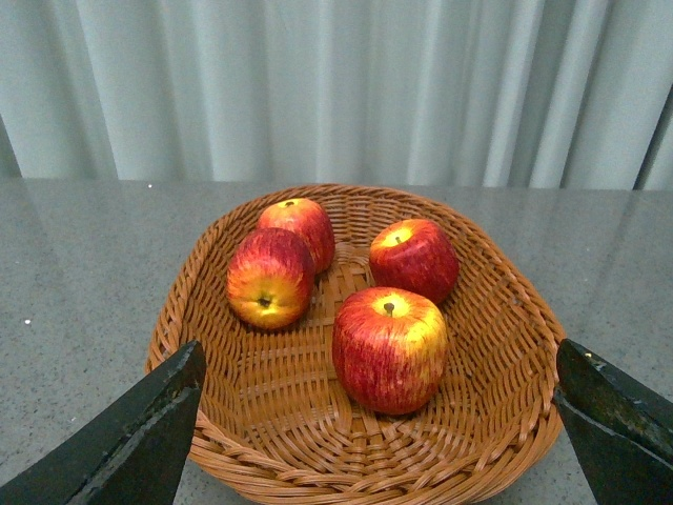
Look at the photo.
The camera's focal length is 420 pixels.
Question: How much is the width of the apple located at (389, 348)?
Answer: 6.5 cm

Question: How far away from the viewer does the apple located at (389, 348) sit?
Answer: 22.7 cm

